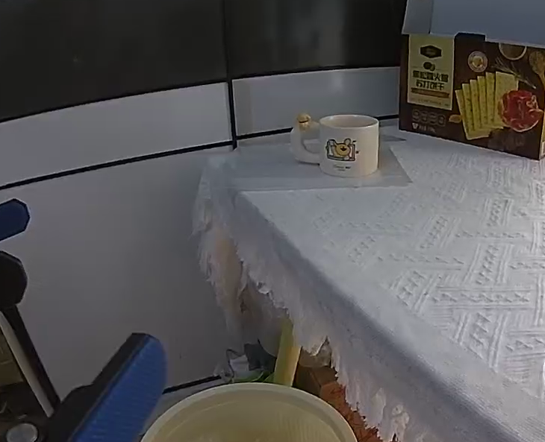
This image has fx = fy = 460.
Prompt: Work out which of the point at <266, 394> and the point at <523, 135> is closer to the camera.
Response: the point at <266, 394>

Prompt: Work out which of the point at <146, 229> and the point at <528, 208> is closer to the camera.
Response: the point at <528, 208>

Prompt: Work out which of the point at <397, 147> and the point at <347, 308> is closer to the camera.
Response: the point at <347, 308>

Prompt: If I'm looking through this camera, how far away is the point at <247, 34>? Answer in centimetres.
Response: 88.5 centimetres

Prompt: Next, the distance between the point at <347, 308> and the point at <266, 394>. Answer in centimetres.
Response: 16.6 centimetres

